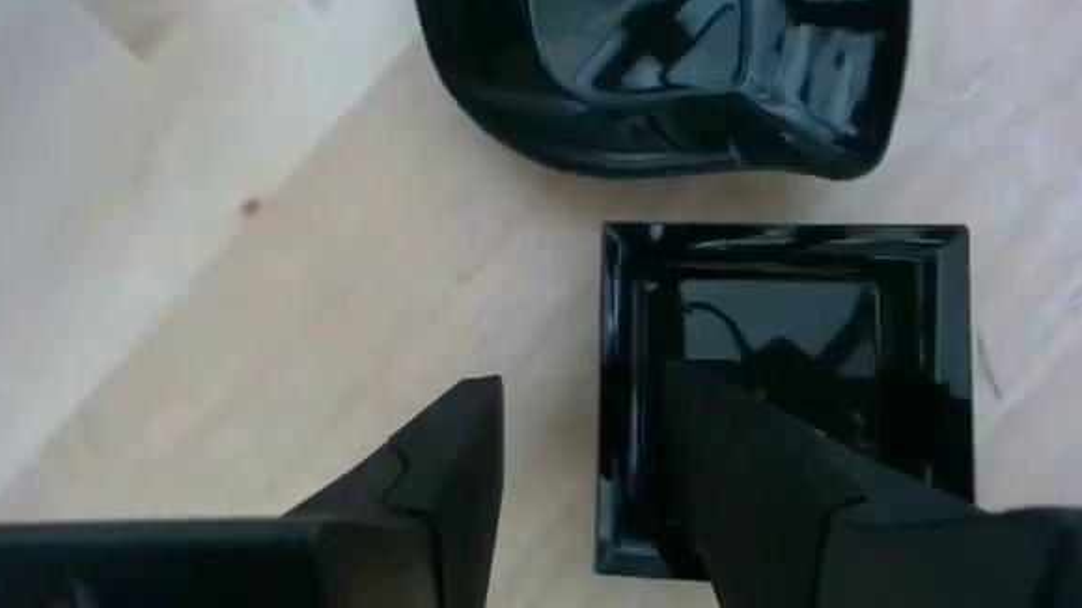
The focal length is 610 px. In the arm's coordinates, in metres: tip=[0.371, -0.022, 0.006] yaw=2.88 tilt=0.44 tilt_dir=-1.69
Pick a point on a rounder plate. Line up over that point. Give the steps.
Rounder plate: at (668, 40)
Going straight down, the gripper lands at: (575, 376)
Gap right in the image ≈ 0.017 m
Gap up in the image ≈ 0.061 m
Image right, in the arm's axes = (cos(yaw), sin(yaw)) = (cos(2.88), sin(2.88)) = (-0.966, 0.259)
Image up, in the arm's axes = (-sin(yaw), cos(yaw)) = (-0.259, -0.966)
Move = gap right * image right + gap up * image up = 0.017 * (-0.966, 0.259) + 0.061 * (-0.259, -0.966) = (-0.032, -0.055) m
Goal = tip + move = (0.371, -0.022) + (-0.032, -0.055) = (0.339, -0.077) m
Distance to move = sqrt((-0.032)^2 + (-0.055)^2) = 0.064 m
Lined up to begin with (within 0.02 m)? 0.064 >= 0.02, so no
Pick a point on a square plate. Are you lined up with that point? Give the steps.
Square plate: at (788, 340)
Going straight down, the gripper lands at: (575, 376)
Gap right in the image ≈ 0.039 m
Gap up in the image ≈ 0.007 m
Image right, in the arm's axes = (cos(yaw), sin(yaw)) = (cos(2.88), sin(2.88)) = (-0.966, 0.259)
Image up, in the arm's axes = (-sin(yaw), cos(yaw)) = (-0.259, -0.966)
Move = gap right * image right + gap up * image up = 0.039 * (-0.966, 0.259) + 0.007 * (-0.259, -0.966) = (-0.039, 0.003) m
Goal = tip + move = (0.371, -0.022) + (-0.039, 0.003) = (0.332, -0.019) m
Distance to move = sqrt((-0.039)^2 + 0.003^2) = 0.039 m
Lined up (within 0.02 m)? 0.039 >= 0.02, so no
